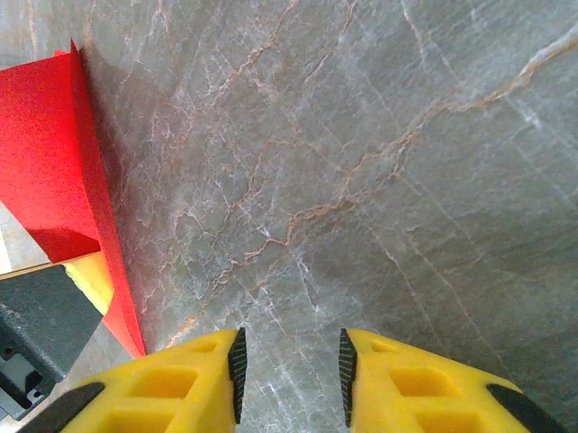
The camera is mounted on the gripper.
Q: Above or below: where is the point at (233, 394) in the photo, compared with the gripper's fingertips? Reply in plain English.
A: The point at (233, 394) appears below the gripper's fingertips in the photo.
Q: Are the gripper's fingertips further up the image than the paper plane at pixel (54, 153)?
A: No.
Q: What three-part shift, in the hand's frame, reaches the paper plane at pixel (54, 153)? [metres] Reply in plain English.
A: Roughly 0.147 meters to the left, 0.011 meters up and 0.141 meters forward.
